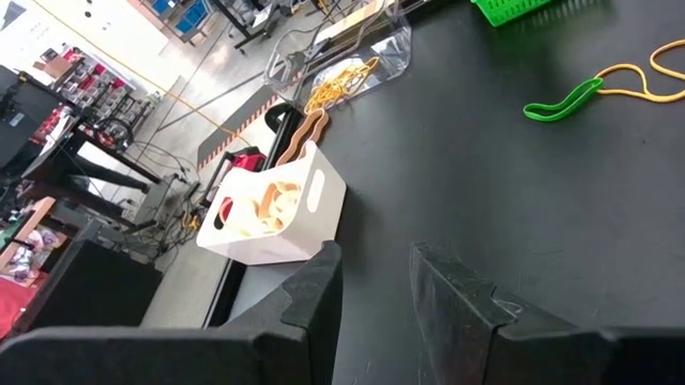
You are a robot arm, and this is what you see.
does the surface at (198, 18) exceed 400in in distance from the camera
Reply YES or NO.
NO
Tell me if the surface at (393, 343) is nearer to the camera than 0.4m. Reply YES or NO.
YES
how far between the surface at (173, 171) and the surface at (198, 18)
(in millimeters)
3246
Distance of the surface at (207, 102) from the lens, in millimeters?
4363
